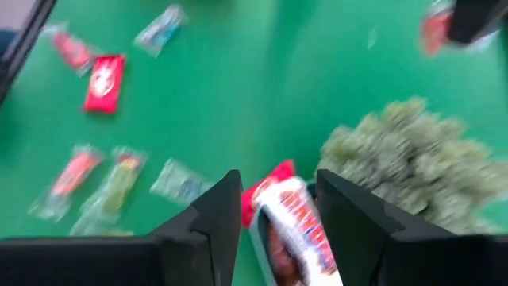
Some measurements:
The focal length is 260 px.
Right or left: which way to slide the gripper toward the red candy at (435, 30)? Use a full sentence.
To center on the red candy at (435, 30), the arm must translate right.
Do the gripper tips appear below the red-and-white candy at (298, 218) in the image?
No.
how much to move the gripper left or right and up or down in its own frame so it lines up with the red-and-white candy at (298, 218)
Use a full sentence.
Aligning the claw with the red-and-white candy at (298, 218) in the tool frame takes 28 mm to the right and 85 mm down.
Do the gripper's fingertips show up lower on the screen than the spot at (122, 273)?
No.
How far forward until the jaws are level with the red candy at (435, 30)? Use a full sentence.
The approach depth from the fingertips to the red candy at (435, 30) is about 74 mm.
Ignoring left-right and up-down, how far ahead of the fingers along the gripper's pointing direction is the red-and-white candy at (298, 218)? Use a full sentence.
Only counting the approach direction, the red-and-white candy at (298, 218) is forward of the fingertip plane by 90 mm.
